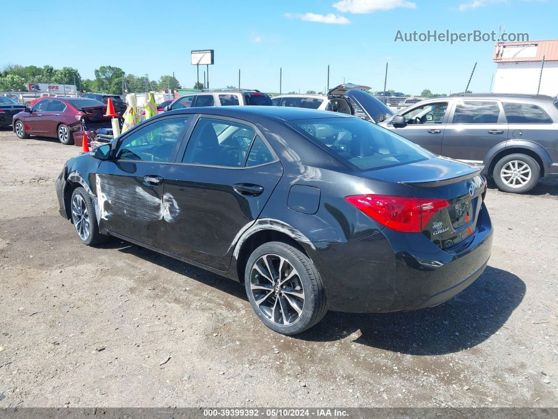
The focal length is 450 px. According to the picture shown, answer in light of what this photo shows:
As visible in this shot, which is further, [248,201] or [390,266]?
[248,201]

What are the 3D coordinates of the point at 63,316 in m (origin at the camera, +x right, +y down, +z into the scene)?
(-1.75, 0.87, 3.63)

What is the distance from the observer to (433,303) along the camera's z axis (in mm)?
2955

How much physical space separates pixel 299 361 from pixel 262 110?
2.06 meters

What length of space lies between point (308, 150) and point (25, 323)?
2592 millimetres

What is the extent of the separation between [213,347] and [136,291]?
1.22m

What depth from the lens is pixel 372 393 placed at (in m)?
2.72

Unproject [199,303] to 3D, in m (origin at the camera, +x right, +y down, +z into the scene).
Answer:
(-0.69, 0.81, 3.87)

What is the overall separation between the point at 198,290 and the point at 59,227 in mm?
2880

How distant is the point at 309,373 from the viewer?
2916 mm

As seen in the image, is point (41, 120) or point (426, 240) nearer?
point (426, 240)

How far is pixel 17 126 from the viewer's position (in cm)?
1678

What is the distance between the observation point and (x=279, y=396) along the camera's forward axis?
2.70 m

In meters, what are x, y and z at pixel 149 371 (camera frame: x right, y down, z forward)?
(-0.85, 1.06, 2.93)

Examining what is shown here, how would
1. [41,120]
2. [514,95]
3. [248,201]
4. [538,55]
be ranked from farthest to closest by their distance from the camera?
[538,55]
[41,120]
[514,95]
[248,201]

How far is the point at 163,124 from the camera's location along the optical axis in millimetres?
4277

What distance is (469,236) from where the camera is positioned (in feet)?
10.7

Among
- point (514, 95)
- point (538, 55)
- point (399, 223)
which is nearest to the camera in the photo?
point (399, 223)

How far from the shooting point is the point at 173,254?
4.08m

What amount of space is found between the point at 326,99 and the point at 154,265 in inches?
333

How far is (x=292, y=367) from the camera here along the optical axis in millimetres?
2988

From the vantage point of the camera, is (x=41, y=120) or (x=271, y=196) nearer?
(x=271, y=196)

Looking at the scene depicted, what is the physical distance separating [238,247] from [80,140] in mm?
12383
